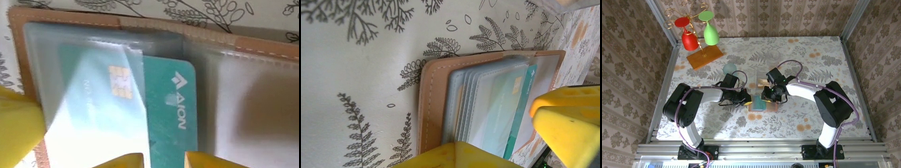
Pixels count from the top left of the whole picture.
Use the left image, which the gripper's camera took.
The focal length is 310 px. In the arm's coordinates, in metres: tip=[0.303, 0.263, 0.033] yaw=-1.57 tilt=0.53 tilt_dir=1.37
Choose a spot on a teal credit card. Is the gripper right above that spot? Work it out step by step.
Teal credit card: at (171, 96)
Where the gripper would land: (178, 150)
Offset right in the image ≈ -0.002 m
Offset up in the image ≈ 0.019 m
Image right, in the arm's axes = (cos(yaw), sin(yaw)) = (cos(-1.57), sin(-1.57)) = (0.001, -1.000)
Image up, in the arm's axes = (-sin(yaw), cos(yaw)) = (1.000, 0.001)
Move = offset right × image right + offset up × image up = -0.002 × (0.001, -1.000) + 0.019 × (1.000, 0.001) = (0.019, 0.002) m
New position = tip + move = (0.303, 0.263) + (0.019, 0.002) = (0.322, 0.265) m
Distance to move = √(0.019² + 0.002²) = 0.019 m
Lined up (within 0.02 m)? 0.019 < 0.02, so yes
